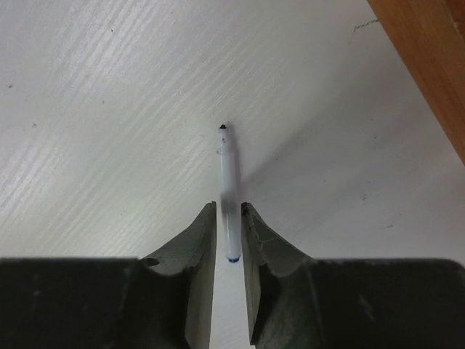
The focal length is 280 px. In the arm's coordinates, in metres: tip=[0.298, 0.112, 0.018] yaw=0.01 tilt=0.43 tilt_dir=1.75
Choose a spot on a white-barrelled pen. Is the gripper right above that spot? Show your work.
White-barrelled pen: at (228, 200)
Going straight down, the gripper lands at: (230, 199)
Offset right in the image ~ 0.000 m
Offset up in the image ~ 0.000 m
Image right, in the arm's axes = (cos(yaw), sin(yaw)) = (cos(0.01), sin(0.01)) = (1.000, 0.010)
Image up, in the arm's axes = (-sin(yaw), cos(yaw)) = (-0.010, 1.000)
Move = offset right * image right + offset up * image up = 0.000 * (1.000, 0.010) + 0.000 * (-0.010, 1.000) = (0.000, 0.000) m
Goal = tip + move = (0.298, 0.112) + (0.000, 0.000) = (0.298, 0.112) m
Length of the move = sqrt(0.000**2 + 0.000**2) = 0.000 m
Lined up (within 0.02 m)? 0.000 < 0.02, so yes
